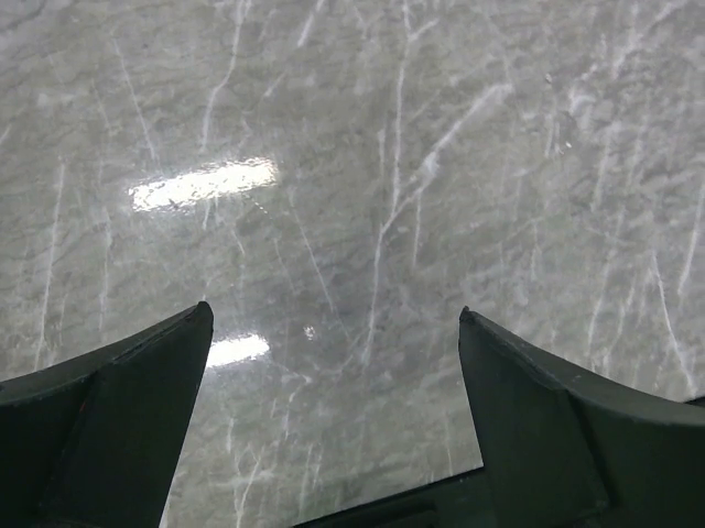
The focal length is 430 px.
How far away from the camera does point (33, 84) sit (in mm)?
286

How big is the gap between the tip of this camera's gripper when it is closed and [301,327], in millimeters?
189

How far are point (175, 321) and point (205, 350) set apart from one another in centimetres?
2.2

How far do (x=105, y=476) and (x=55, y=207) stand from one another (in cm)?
27.4

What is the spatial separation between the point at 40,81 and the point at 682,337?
558 millimetres

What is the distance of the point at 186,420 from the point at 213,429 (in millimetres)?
228

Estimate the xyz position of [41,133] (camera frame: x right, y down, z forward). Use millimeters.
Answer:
(-211, -91, 290)

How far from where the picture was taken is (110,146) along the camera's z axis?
0.978 ft

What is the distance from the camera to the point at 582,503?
7.0 cm

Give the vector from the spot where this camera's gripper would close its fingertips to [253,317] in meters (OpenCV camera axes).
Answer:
(-0.068, 0.021, 0.177)

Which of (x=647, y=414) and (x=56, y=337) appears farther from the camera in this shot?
(x=56, y=337)

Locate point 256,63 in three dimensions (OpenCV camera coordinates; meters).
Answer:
(-0.068, -0.147, 0.308)

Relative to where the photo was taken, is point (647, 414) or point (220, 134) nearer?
point (647, 414)

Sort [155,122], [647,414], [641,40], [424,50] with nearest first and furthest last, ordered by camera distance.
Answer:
[647,414] → [155,122] → [424,50] → [641,40]

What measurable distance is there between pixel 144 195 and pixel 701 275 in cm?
47.7

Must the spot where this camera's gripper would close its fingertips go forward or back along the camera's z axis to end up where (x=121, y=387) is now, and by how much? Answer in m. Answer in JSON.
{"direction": "back", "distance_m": 0.057}

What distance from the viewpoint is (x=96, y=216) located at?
0.30 meters

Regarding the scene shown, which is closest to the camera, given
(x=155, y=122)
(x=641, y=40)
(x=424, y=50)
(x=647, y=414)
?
(x=647, y=414)

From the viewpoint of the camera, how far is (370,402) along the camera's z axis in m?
0.35

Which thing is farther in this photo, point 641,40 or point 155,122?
point 641,40

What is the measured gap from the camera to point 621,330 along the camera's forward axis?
1.250ft

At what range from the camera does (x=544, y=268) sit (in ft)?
1.19

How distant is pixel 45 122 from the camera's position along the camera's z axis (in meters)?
0.29

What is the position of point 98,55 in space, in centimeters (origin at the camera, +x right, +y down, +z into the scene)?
(-17.2, -14.5, 29.1)

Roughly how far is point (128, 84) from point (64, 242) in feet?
0.39

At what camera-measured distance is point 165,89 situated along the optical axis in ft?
0.98

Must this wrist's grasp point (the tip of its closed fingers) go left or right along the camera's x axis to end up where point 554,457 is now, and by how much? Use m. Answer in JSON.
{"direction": "right", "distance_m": 0.043}
